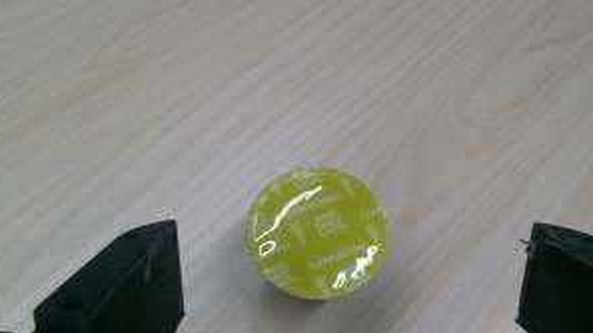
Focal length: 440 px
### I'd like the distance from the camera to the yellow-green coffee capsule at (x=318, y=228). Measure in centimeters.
16.0

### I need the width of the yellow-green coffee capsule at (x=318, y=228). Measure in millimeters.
52

